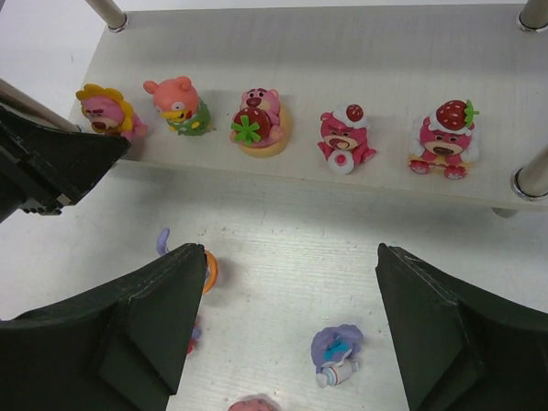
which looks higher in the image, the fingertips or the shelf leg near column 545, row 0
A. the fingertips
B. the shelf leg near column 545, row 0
B. the shelf leg near column 545, row 0
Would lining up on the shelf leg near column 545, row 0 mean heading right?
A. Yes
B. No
A. Yes
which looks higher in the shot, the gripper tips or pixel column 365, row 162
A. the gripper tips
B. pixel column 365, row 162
B. pixel column 365, row 162
